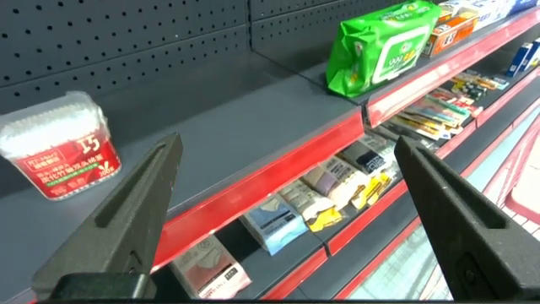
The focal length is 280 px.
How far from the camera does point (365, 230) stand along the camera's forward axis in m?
1.16

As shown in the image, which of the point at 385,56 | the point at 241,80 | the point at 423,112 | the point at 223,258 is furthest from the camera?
the point at 423,112

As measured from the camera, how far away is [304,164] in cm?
37.7

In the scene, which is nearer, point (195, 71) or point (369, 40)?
point (369, 40)

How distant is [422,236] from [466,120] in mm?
548

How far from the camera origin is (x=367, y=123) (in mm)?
439

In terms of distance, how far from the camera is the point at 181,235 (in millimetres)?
300

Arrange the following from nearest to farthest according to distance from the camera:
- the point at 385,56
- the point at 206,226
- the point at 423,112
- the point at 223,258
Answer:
1. the point at 206,226
2. the point at 385,56
3. the point at 223,258
4. the point at 423,112

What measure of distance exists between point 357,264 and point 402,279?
253mm

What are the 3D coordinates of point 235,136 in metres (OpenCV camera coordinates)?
(-0.046, -0.031, 0.374)

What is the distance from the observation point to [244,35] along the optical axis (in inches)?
23.08

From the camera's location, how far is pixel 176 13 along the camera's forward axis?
484 mm

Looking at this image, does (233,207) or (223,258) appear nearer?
(233,207)

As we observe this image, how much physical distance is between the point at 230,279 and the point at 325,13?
679 millimetres

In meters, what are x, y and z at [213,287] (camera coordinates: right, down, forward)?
(-0.121, 0.276, 0.599)

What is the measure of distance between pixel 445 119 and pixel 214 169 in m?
1.02

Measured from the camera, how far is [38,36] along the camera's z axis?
0.39m

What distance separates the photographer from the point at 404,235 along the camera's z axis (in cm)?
115.7

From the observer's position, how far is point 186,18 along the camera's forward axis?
49.7 centimetres

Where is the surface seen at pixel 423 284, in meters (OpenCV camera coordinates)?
(0.633, 0.512, 1.141)

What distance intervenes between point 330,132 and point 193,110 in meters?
0.21

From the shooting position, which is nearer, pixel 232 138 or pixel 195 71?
pixel 232 138

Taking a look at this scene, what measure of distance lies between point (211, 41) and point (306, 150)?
0.33m
